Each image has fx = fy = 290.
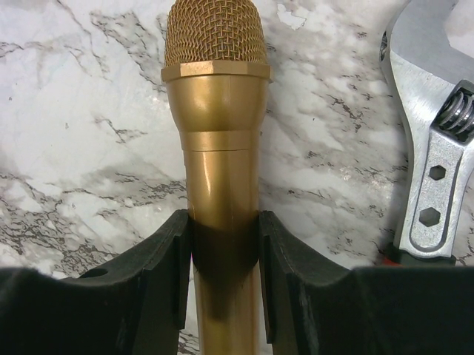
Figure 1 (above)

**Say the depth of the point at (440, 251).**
133 millimeters

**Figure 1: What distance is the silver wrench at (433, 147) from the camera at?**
130 millimeters

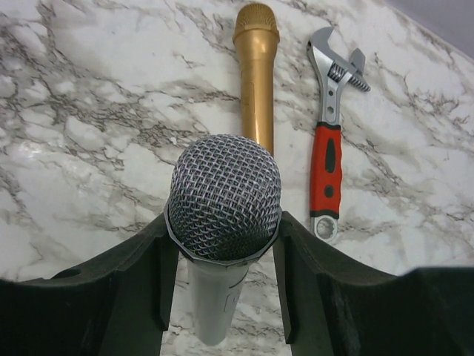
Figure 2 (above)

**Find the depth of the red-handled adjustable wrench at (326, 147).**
325 millimeters

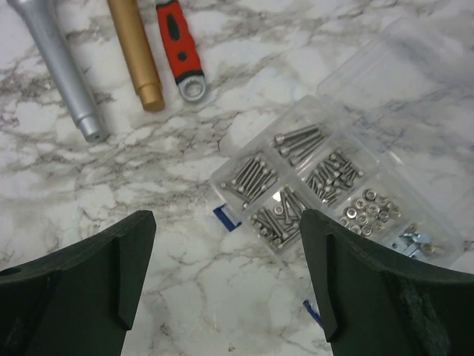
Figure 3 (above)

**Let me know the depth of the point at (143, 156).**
328 millimeters

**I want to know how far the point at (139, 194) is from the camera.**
321 millimeters

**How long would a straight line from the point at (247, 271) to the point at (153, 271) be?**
99 millimeters

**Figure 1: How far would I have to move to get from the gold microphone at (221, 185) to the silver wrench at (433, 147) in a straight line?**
97 millimeters

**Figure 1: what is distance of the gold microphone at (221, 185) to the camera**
122 millimeters

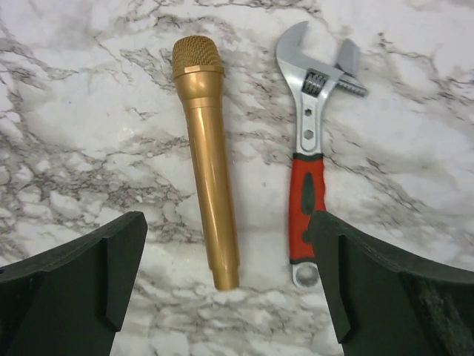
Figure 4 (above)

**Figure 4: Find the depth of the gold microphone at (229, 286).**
276 millimeters

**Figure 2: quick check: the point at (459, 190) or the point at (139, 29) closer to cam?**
the point at (139, 29)

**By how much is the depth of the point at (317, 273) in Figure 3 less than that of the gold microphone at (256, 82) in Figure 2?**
170 millimeters

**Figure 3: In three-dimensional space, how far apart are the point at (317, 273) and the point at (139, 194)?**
247 millimeters

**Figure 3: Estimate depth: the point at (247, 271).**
297 millimeters

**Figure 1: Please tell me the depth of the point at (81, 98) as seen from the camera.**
173 millimeters

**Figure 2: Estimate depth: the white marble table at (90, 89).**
281 millimeters

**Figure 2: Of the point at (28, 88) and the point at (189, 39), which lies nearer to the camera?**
the point at (28, 88)

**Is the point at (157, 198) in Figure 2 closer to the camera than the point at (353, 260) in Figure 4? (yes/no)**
no

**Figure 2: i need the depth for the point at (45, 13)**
278 millimeters

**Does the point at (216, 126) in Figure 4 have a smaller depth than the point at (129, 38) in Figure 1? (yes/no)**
no

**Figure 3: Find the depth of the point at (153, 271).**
305 millimeters

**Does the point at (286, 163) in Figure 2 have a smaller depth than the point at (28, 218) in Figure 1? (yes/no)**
no

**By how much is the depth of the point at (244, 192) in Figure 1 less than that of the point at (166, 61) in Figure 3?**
221 millimeters

